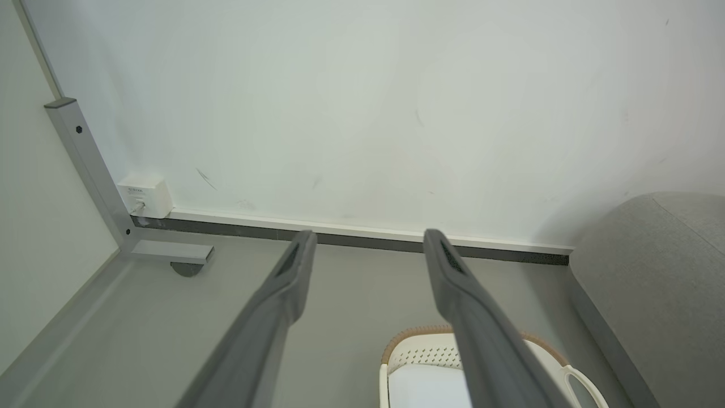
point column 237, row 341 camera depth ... 7cm.
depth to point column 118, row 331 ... 52cm.
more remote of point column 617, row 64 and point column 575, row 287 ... Point column 575, row 287.
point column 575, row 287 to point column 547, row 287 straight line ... 11cm.
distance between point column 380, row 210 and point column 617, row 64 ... 55cm.
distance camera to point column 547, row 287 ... 73cm.
